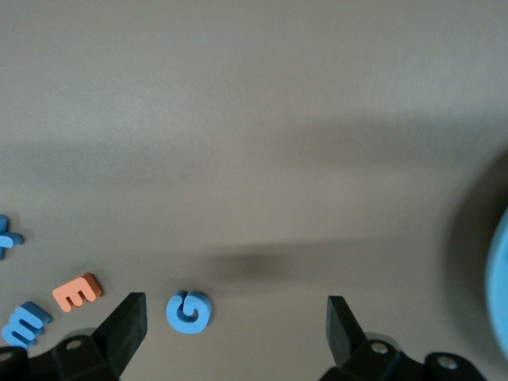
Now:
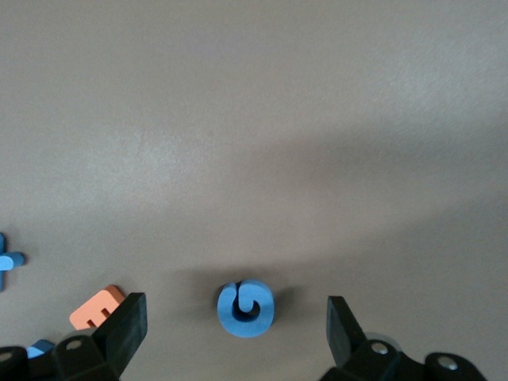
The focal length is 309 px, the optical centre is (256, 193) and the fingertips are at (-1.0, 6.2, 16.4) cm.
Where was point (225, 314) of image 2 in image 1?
[172, 314]
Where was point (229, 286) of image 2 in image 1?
[178, 295]
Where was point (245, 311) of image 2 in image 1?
[187, 315]
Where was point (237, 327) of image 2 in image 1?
[180, 325]
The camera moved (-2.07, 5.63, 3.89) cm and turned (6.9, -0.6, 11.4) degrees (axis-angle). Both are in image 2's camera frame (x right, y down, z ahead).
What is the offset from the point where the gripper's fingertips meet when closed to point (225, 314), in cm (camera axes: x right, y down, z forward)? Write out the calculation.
Match in image 1: (172, 314)
Lens distortion: small
Corrected for the turn = (172, 314) rotated by (-6.9, 0.6, -11.4) degrees = (201, 374)
Disparity in y = 374 - 314 = 60 px
Pixels from centre = 374 - 193 = 181 px
Depth = (focal length * move down - pixels from centre * move ahead) / disparity = (309 * 5.63 - 181 * 3.89) / 60 = (1739.67 - 704.09) / 60 = 1035.58 / 60 = 17.3 cm
Right of the camera = (x - centre x) * depth / focal length = (225 - 256) * 17.3 / 309 = -1.7 cm
Down from the camera = (y - centre y) * depth / focal length = (314 - 193) * 17.3 / 309 = 6.8 cm
Offset = (right, down, depth) - fingertips = (-1.7, 6.8, 17.3) - (-1.0, 6.2, 16.4) = (-0.7, 0.6, 0.9) cm
Would closing now pinch that exact spot? maybe
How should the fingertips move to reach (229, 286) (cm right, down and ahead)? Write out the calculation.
Match in image 1: (178, 295)
Lens distortion: small
Corrected for the turn = (178, 295) rotated by (-6.9, 0.6, -11.4) degrees = (204, 352)
Disparity in y = 352 - 286 = 66 px
Pixels from centre = 352 - 193 = 159 px
Depth = (focal length * move down - pixels from centre * move ahead) / disparity = (309 * 5.63 - 159 * 3.89) / 66 = (1739.67 - 618.51) / 66 = 1121.16 / 66 = 17.0 cm
Right of the camera = (x - centre x) * depth / focal length = (229 - 256) * 17.0 / 309 = -1.5 cm
Down from the camera = (y - centre y) * depth / focal length = (286 - 193) * 17.0 / 309 = 5.1 cm
Offset = (right, down, depth) - fingertips = (-1.5, 5.1, 17.0) - (-1.0, 6.2, 16.4) = (-0.5, -1.1, 0.6) cm
Would closing now pinch that exact spot? maybe
